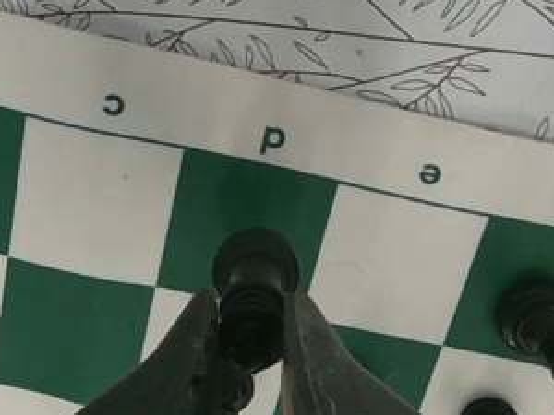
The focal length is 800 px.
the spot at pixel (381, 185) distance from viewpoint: 7.5 inches
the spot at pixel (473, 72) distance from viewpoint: 7.2 inches
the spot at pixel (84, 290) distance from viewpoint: 7.8 inches
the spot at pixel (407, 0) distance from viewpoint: 7.0 inches
